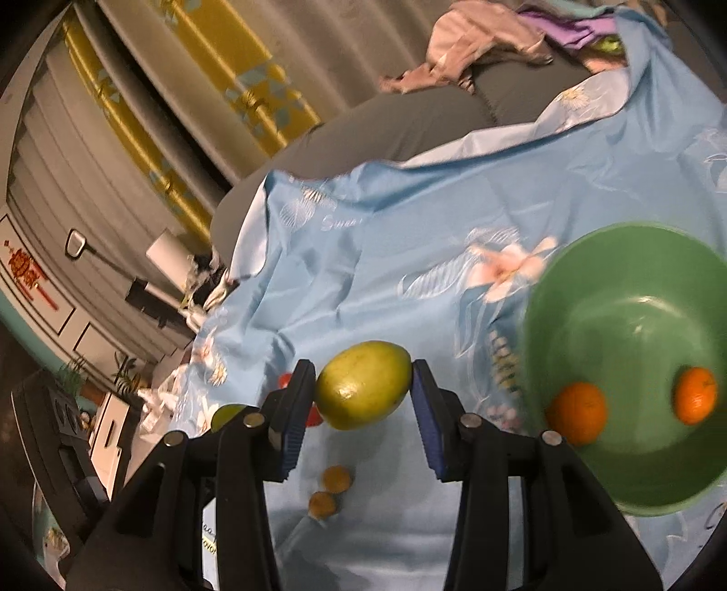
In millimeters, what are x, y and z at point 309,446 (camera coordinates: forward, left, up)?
(266, 60, -160)

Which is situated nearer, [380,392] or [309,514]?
[380,392]

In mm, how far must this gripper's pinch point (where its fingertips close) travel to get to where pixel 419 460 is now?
131

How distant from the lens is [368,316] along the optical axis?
33.5cm

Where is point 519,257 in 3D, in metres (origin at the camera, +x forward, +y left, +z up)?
(0.268, -0.168, 0.043)

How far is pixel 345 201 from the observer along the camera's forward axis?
0.532m

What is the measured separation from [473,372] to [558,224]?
7.62 inches

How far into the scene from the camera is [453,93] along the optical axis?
16.58 inches

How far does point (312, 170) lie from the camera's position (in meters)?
0.526

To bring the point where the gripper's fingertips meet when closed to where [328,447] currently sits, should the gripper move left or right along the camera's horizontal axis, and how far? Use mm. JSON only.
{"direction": "left", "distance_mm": 38}

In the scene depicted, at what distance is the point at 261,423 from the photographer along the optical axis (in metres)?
0.075

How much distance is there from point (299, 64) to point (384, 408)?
1.061 m

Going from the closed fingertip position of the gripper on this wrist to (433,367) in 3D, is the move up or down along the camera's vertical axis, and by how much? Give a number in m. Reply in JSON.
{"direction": "down", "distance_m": 0.031}

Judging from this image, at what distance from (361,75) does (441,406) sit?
101.9 cm

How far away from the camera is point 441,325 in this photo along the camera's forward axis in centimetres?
28.4

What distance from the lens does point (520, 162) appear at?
1.286ft

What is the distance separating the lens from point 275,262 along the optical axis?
588 mm

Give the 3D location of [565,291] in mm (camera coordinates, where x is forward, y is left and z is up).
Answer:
(175, -155, 5)

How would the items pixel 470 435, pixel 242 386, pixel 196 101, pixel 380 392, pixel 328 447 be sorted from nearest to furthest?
1. pixel 470 435
2. pixel 380 392
3. pixel 328 447
4. pixel 242 386
5. pixel 196 101

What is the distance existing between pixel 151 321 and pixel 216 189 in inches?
47.15

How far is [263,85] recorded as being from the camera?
731 mm

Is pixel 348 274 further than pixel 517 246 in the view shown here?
Yes

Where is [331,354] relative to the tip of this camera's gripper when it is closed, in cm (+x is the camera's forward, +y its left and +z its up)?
(21.4, 4.3, -3.5)

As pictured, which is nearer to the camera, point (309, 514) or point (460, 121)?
point (309, 514)

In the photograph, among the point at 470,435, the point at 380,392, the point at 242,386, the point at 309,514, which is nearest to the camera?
the point at 470,435

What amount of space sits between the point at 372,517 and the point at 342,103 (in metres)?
1.058

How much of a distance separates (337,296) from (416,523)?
0.937 ft
